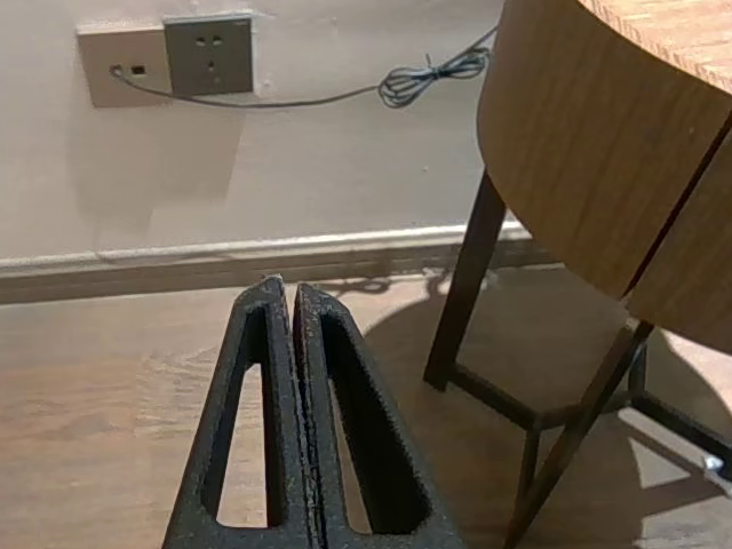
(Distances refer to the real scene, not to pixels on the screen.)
(1) The point at (646, 113) from the point at (535, 278), distance?
Solution: 68.1 centimeters or so.
(2) Work out how far the point at (420, 302) is from the point at (46, 129).
Solution: Roughly 52.8 centimeters in a straight line.
(3) camera to the point at (46, 129) distance pls
Solution: I'd estimate 76.7 centimeters.
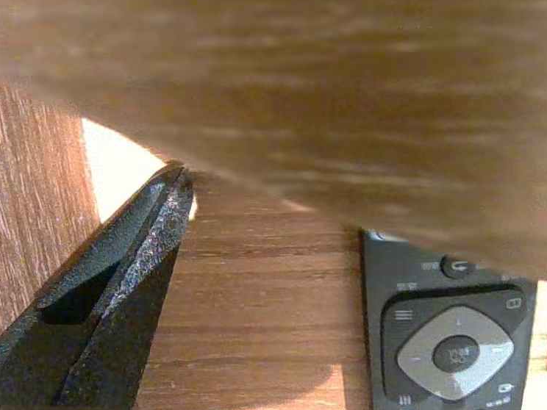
(4) The point at (159, 387) from the point at (179, 371), distance?
Solution: 0.9 centimeters or so.
(5) Work out how far the point at (415, 310) is from the point at (460, 396).
Solution: Roughly 3.0 centimeters in a straight line.
(6) camera to the point at (415, 310) distance pls
Solution: I'd estimate 12.3 centimeters.
